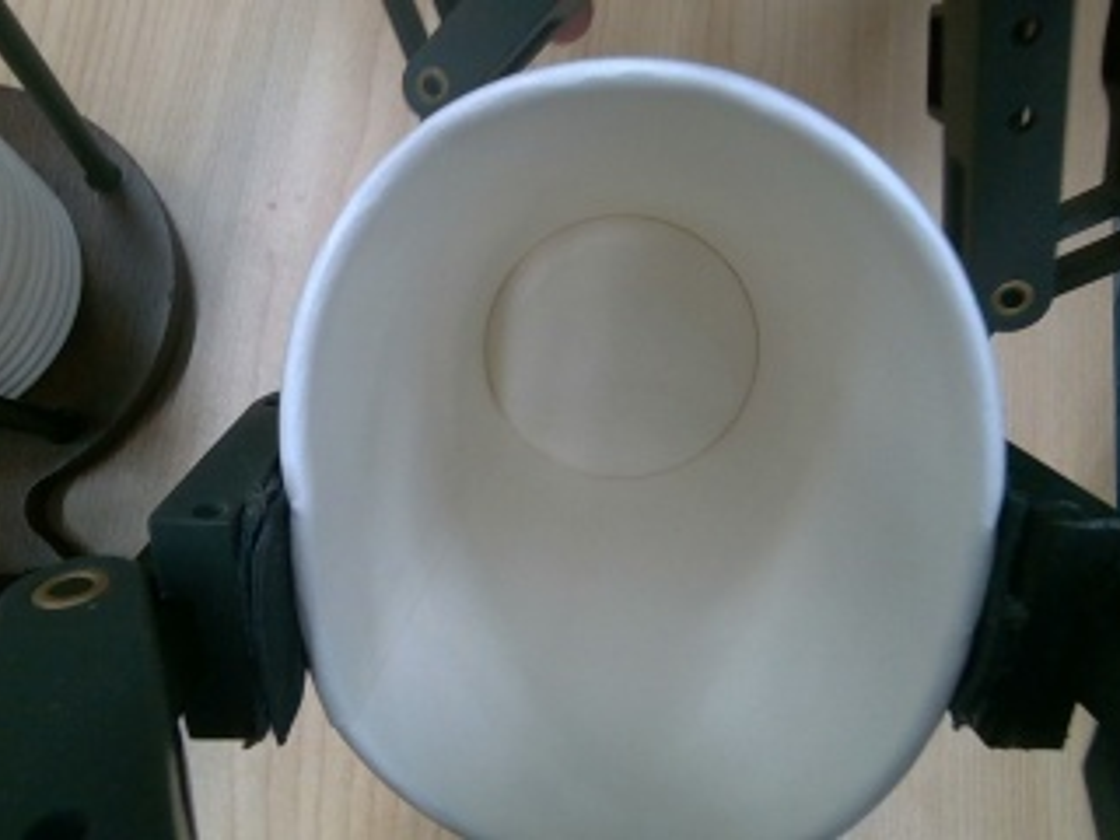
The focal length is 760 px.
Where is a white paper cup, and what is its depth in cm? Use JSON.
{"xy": [645, 442], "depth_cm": 14.2}
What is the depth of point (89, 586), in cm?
6.5
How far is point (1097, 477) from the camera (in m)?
0.227
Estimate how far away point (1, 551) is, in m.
0.175
